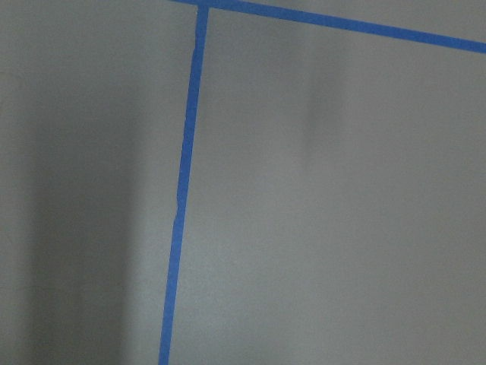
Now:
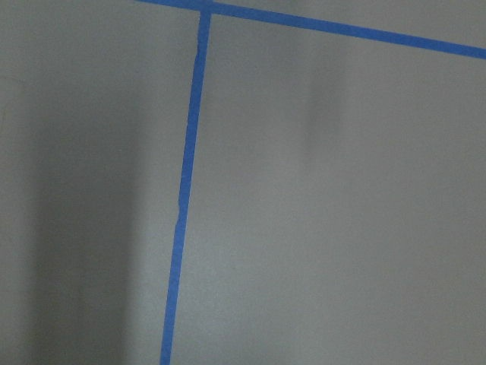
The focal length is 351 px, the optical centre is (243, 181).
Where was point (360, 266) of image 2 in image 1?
[359, 261]
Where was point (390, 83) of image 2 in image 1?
[389, 77]
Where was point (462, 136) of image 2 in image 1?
[461, 131]
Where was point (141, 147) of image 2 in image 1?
[139, 143]
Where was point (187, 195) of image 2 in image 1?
[185, 190]
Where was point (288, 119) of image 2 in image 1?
[286, 113]
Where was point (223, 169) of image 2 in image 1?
[221, 164]
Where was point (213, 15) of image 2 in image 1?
[210, 9]
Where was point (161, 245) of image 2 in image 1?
[159, 241]
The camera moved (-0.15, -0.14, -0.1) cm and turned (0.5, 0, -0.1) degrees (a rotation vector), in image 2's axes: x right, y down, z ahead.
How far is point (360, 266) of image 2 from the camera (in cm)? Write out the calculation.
Match in image 1: (359, 261)
Lens distortion: small
Without the rotation = (359, 261) rotated by (-0.5, 0, 0.1) degrees = (359, 264)
Parallax in y = 264 - 266 = -2 px, too small to triangulate
Depth by eye ~ 36.0 cm
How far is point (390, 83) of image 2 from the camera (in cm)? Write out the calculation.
Match in image 1: (389, 77)
Lens distortion: small
Without the rotation = (389, 77) rotated by (-0.5, 0, 0.1) degrees = (389, 81)
Parallax in y = 81 - 83 = -2 px, too small to triangulate
Depth by eye ~ 34.5 cm
